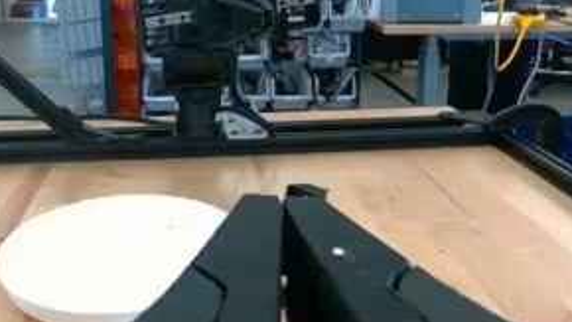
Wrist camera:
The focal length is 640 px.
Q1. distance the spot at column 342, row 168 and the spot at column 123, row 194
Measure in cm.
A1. approx. 25.5 centimetres

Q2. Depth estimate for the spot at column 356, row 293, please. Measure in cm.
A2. approx. 7.1 centimetres

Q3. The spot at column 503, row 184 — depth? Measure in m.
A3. approx. 0.720 metres

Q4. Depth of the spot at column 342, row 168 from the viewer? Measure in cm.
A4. approx. 75.5 centimetres

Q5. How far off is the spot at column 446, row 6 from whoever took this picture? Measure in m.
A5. approx. 2.418 metres

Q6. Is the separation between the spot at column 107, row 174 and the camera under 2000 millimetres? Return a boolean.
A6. true

